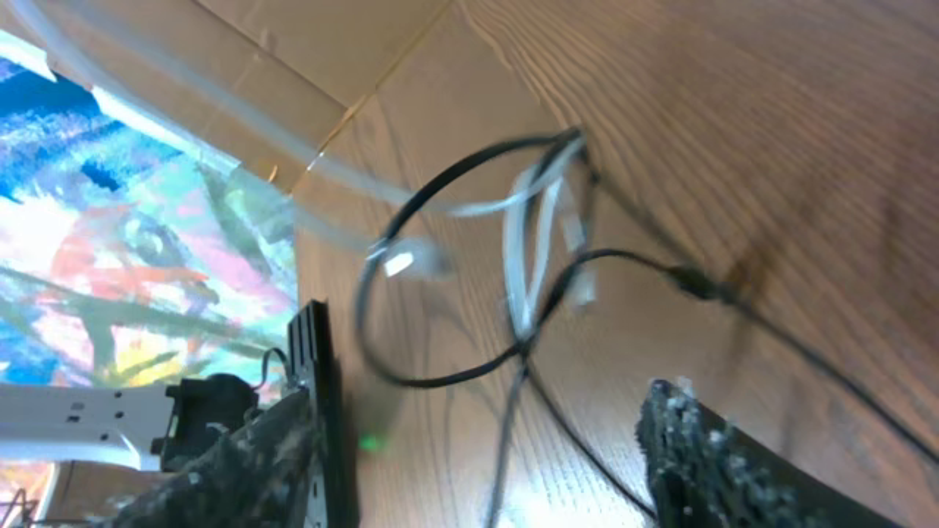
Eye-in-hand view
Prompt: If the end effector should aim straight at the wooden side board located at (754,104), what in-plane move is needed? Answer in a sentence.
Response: Aiming the tool tip at the wooden side board without moving forward requires 21 cm to the right and 3 cm up.

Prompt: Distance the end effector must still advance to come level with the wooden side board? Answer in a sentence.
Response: The remaining forward travel before the fingers are even with the wooden side board is 29 cm.

